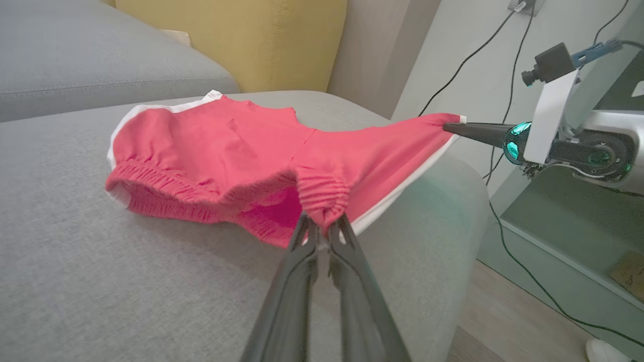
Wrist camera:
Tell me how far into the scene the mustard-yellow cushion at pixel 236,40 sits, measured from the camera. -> It's 69.5 centimeters away.
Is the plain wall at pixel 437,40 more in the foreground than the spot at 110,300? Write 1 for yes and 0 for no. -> 0
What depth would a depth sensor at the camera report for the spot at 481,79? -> The depth is 83.8 centimeters.
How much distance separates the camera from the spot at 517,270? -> Approximately 82.3 centimeters.
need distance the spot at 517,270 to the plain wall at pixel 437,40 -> About 86.1 centimeters apart.
